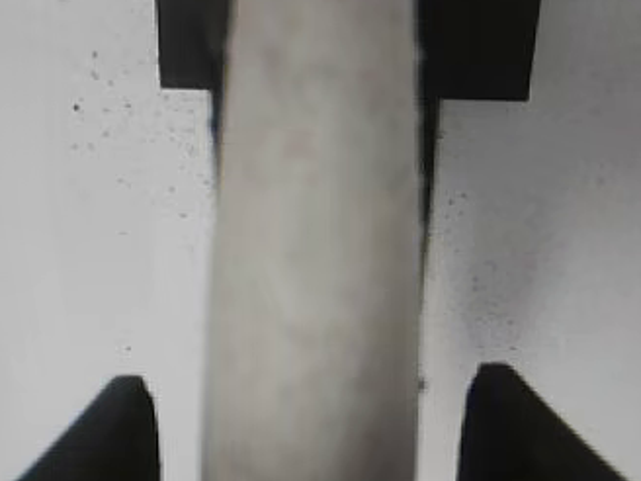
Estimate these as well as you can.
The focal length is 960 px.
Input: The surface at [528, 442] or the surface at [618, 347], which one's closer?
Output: surface at [528, 442]
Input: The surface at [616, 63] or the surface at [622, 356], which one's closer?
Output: surface at [616, 63]
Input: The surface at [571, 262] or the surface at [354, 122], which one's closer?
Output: surface at [354, 122]
